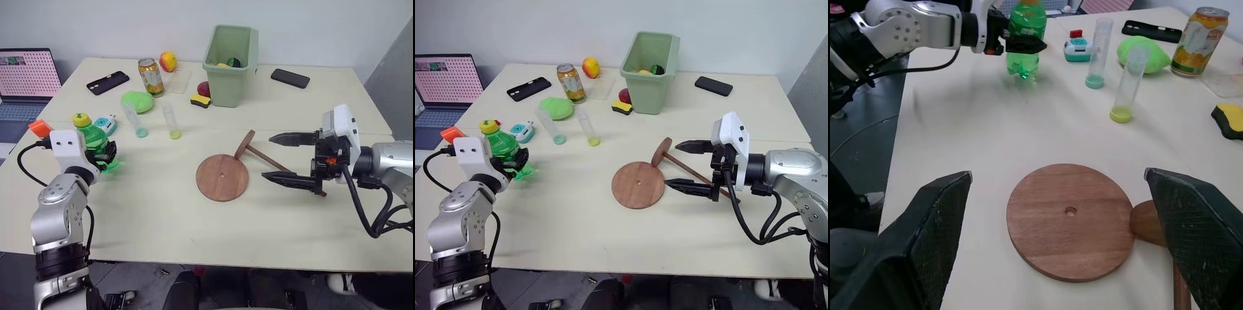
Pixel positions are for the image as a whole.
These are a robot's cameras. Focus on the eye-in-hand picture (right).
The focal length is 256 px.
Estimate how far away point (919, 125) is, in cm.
39.6
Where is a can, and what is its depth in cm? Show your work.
Location: (1195, 40)
Edge pixels: (1182, 33), (1215, 48)
Span in pixels = √((1215 - 1182)² + (48 - 33)²) = 36 px
Actual span ≈ 6.4 cm
Distance from the camera = focal length · actual span / span in pixels = 256 · 6.4 / 36 = 45.5 cm
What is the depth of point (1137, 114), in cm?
42.4
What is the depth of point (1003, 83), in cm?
48.4
